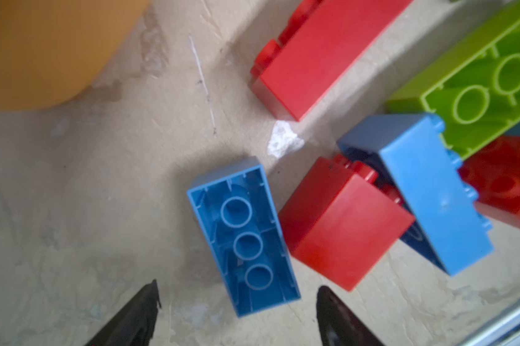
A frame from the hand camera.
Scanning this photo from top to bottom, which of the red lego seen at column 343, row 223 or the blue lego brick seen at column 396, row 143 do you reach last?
the red lego
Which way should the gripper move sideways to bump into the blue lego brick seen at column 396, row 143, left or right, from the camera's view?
right
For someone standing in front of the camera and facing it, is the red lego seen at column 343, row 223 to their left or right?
left
